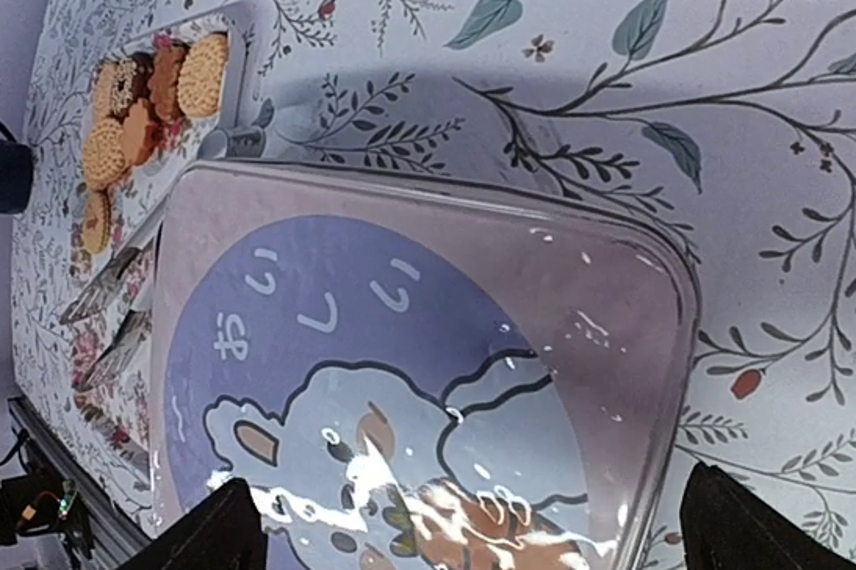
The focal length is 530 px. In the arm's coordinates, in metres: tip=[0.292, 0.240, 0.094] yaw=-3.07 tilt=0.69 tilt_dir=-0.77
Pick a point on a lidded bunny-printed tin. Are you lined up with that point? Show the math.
Lidded bunny-printed tin: pixel (435, 335)
Where the gripper would land if lowered vertically: (532, 461)
Offset right in the picture ≈ -0.024 m
Offset up in the picture ≈ 0.030 m
Picture right, in the arm's axes = (cos(yaw), sin(yaw)) = (cos(-3.07), sin(-3.07)) = (-0.997, -0.072)
Picture up, in the arm's axes = (-sin(yaw), cos(yaw)) = (0.072, -0.997)
Move = offset right * picture right + offset up * picture up = -0.024 * (-0.997, -0.072) + 0.030 * (0.072, -0.997) = (0.026, -0.028) m
Target = tip + move = (0.292, 0.240) + (0.026, -0.028) = (0.318, 0.212) m
Length of the move = sqrt(0.026^2 + (-0.028)^2) = 0.038 m
Lined up (within 0.02 m)? 0.038 >= 0.02, so no
